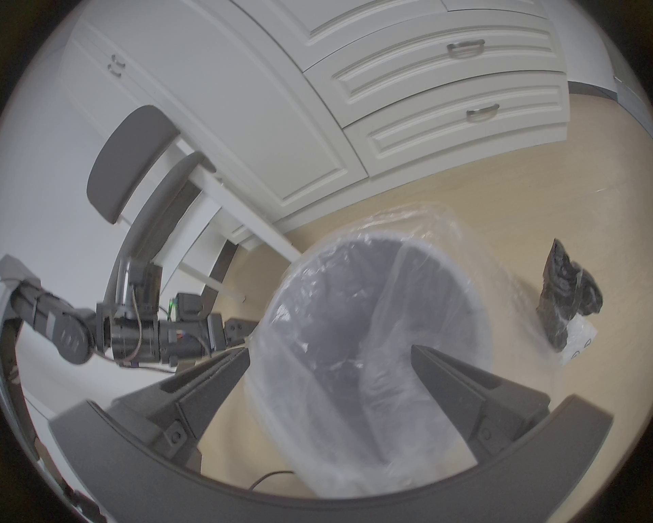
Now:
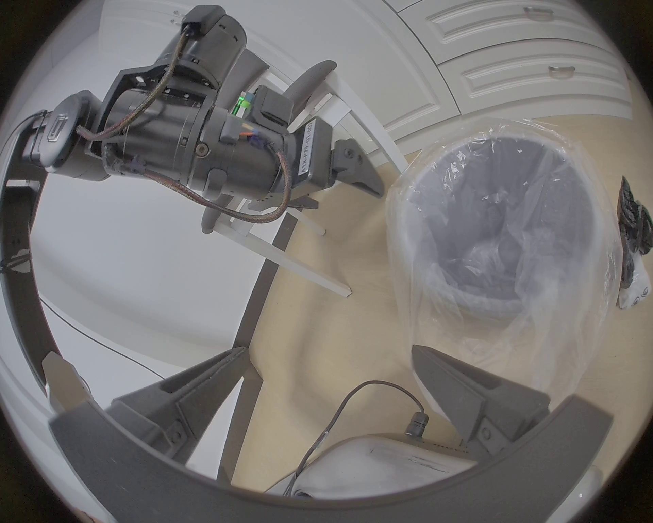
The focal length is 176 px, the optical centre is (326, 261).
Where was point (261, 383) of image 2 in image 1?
[201, 456]
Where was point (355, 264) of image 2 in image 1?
hidden
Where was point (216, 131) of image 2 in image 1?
moved
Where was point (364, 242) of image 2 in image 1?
hidden
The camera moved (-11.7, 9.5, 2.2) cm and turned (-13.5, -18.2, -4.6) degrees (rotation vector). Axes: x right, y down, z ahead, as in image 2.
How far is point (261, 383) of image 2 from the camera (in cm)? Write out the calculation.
In image 1: (201, 456)
Lens distortion: too large to triangulate
Depth ≈ 68.5 cm
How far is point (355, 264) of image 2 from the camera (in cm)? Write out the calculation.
In image 1: hidden, so can't triangulate
Depth ≈ 58.8 cm
